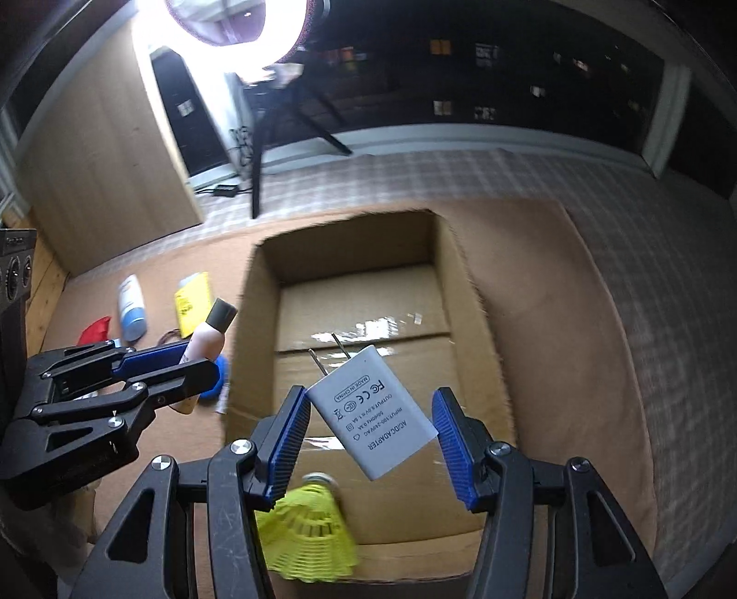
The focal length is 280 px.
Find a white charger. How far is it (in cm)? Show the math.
Location: (374, 417)
Edges: (338, 438), (405, 388)
Apparent size = √((405 - 338)² + (438 - 388)²) = 84 px
Actual size ≈ 3.3 cm
Distance = focal length × actual size / apparent size = 280 × 3.3 / 84 = 11.0 cm
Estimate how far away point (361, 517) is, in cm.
16.9
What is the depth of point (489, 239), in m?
0.28
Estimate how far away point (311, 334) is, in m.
0.25
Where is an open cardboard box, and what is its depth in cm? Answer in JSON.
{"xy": [355, 249], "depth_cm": 25.6}
